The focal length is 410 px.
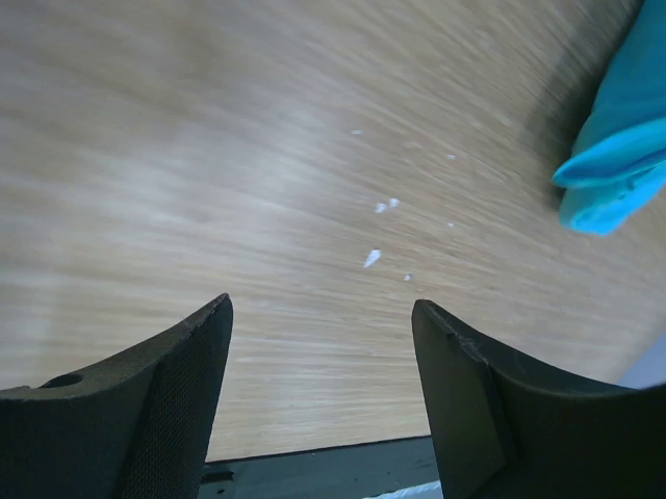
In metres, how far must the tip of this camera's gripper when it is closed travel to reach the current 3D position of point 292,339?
0.170

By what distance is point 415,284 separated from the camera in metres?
0.342

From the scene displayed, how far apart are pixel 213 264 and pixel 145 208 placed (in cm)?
5.3

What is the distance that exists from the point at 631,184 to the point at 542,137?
7.4cm

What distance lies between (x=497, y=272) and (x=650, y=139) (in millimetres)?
160

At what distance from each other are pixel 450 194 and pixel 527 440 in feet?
0.836

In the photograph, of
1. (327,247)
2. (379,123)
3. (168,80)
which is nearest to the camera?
(168,80)

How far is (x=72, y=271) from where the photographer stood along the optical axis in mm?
208

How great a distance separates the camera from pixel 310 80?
0.692ft

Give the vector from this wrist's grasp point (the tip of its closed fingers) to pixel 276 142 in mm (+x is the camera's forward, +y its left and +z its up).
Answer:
(72, 28, 77)

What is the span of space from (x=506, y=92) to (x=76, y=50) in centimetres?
24.8

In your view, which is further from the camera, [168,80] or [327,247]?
[327,247]

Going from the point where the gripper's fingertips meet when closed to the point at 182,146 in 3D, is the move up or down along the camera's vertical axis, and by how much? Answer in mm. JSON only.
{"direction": "up", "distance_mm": 70}

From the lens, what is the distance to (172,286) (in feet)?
0.786

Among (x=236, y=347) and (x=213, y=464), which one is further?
(x=213, y=464)

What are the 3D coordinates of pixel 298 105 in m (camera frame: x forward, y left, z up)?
(0.215, 0.019, 0.077)

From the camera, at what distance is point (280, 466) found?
0.398m

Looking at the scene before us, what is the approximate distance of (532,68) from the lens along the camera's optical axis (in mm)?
272

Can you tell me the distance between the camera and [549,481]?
0.063 meters

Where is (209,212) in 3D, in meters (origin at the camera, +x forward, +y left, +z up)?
(0.225, 0.069, 0.022)

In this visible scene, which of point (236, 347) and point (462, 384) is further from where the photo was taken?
point (236, 347)

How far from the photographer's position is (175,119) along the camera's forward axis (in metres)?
0.192

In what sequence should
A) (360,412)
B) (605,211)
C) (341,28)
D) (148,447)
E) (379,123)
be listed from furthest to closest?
1. (360,412)
2. (605,211)
3. (379,123)
4. (341,28)
5. (148,447)

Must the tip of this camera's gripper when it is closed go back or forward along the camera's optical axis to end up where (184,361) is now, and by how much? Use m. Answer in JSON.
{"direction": "back", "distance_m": 0.054}

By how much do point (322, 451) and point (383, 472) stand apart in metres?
0.136

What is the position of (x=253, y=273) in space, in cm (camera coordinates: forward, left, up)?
(26.1, 5.1, -1.4)

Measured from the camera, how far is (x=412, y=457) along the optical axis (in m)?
0.531
